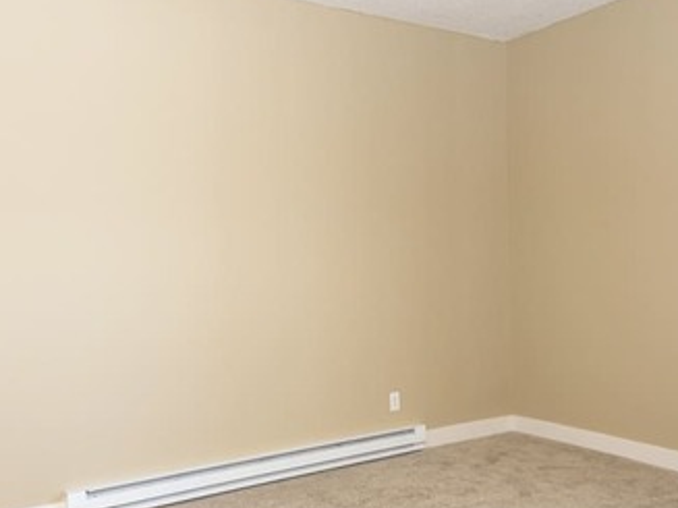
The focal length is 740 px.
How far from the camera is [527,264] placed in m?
4.80

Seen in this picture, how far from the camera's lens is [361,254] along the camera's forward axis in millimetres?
4395

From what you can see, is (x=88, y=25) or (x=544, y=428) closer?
(x=88, y=25)

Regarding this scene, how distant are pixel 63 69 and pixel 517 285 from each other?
9.90 ft

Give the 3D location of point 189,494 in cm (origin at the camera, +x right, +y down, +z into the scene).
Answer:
(-72, 118, 371)

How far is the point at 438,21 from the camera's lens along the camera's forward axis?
455 centimetres

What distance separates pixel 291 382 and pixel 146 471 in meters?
0.88

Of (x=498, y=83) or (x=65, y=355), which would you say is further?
(x=498, y=83)

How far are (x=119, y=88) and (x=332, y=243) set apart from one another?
1.41 metres

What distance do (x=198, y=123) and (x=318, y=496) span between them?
1.98m

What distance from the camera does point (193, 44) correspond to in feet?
12.6

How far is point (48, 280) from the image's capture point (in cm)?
349

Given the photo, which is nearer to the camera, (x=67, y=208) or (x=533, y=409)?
(x=67, y=208)

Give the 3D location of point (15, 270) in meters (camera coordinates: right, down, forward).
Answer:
(-1.43, 0.07, 3.42)

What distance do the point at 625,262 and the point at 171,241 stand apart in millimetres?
2515

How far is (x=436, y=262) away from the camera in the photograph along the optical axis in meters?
4.67

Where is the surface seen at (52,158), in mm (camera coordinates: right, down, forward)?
(-1296, -436, 3495)

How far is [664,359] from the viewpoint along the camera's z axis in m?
3.91

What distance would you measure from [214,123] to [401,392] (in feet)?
6.36

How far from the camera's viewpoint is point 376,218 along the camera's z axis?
14.6 ft

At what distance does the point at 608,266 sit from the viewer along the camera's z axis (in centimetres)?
424
